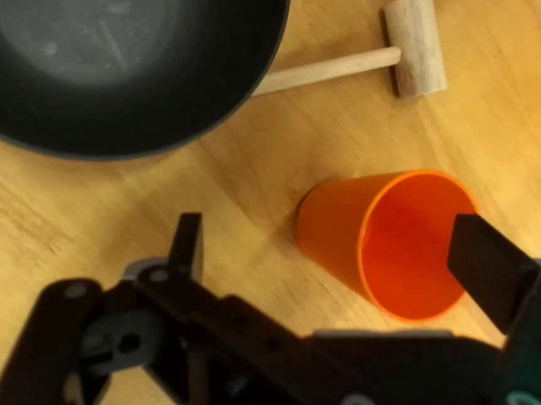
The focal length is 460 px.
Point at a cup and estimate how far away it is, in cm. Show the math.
Position in the image: (335, 223)
Opposite edges: (372, 301), (392, 173)
Size in pixels = √((392 − 372)² + (301 − 173)²) = 130 px
True size ≈ 6.6 cm
Distance = focal length × true size ÷ size in pixels = 460 × 6.6 ÷ 130 = 23.4 cm
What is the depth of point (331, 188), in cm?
27.3
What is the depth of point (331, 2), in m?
0.296
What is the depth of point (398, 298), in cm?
24.1
